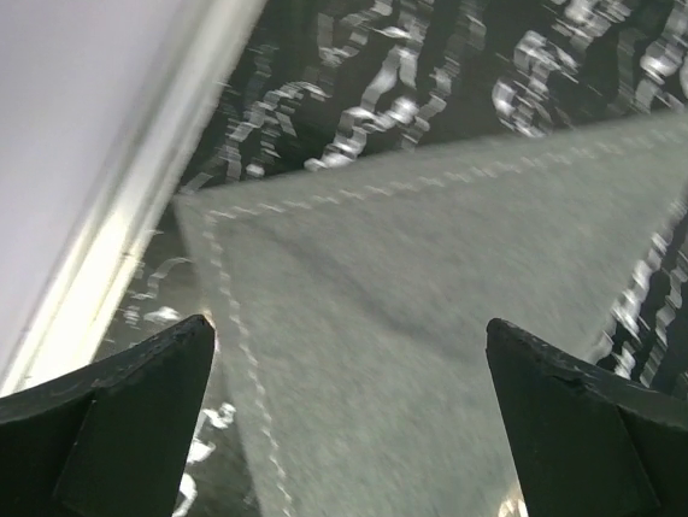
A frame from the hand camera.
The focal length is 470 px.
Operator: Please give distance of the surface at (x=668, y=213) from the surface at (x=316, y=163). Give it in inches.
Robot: 12.5 inches
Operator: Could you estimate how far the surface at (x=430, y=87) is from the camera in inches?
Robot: 15.4 inches
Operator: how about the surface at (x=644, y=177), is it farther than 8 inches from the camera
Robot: yes
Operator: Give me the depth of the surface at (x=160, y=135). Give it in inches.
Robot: 14.5 inches
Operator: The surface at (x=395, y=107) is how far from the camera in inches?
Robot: 15.3 inches
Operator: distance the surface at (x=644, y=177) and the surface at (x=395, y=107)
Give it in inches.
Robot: 9.2 inches
